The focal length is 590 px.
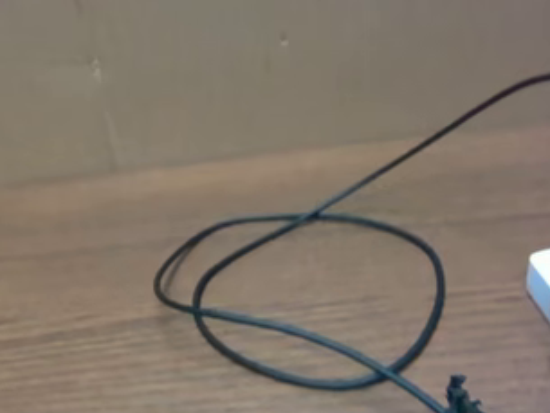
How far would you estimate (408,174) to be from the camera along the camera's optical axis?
55.3 centimetres

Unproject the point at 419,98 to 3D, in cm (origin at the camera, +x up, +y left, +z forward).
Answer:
(10.5, -13.5, 61.2)

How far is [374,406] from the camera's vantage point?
0.323 meters

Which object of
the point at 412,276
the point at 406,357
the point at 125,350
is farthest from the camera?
the point at 412,276

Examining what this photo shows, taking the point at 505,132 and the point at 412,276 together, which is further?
the point at 505,132

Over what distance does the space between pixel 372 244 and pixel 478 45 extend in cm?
24.9

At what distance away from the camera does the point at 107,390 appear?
0.342 meters

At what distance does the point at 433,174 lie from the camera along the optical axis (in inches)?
21.57

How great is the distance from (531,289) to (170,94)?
37.6 cm

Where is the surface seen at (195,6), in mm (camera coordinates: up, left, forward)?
(193, 77, 563)

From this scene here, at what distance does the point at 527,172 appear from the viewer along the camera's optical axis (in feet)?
1.751

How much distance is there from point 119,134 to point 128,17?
12.3 centimetres

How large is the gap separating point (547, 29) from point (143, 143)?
0.394 m

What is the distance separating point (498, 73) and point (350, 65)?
136 millimetres

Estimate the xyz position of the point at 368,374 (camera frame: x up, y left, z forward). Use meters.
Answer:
(-0.094, -0.050, 0.341)

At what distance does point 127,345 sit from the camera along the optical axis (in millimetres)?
378

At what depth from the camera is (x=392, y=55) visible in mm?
593

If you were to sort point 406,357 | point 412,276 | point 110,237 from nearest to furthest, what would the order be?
point 406,357, point 412,276, point 110,237

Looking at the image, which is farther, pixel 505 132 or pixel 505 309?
pixel 505 132

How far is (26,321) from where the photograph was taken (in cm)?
40.7

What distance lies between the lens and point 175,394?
1.105 feet

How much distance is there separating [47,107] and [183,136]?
15.0 centimetres

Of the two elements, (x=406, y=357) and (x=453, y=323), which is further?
(x=453, y=323)
